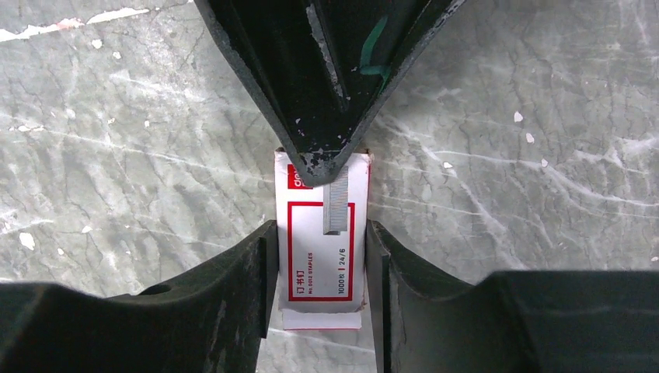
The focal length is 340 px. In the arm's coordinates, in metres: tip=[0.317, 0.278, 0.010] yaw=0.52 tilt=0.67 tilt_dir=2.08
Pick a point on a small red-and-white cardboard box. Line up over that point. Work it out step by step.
Small red-and-white cardboard box: at (321, 211)
Where the gripper would land: (322, 227)
Error right in the image ≈ -0.001 m
Error up in the image ≈ 0.011 m
Image right, in the arm's axes = (cos(yaw), sin(yaw)) = (cos(0.52), sin(0.52)) = (0.868, 0.497)
Image up, in the arm's axes = (-sin(yaw), cos(yaw)) = (-0.497, 0.868)
Move = error right * image right + error up * image up = -0.001 * (0.868, 0.497) + 0.011 * (-0.497, 0.868) = (-0.006, 0.009) m
Target = tip + move = (0.317, 0.278) + (-0.006, 0.009) = (0.311, 0.287) m
Distance to move = sqrt((-0.006)^2 + 0.009^2) = 0.011 m
Lined up before moving (within 0.02 m)? 0.011 < 0.02, so yes
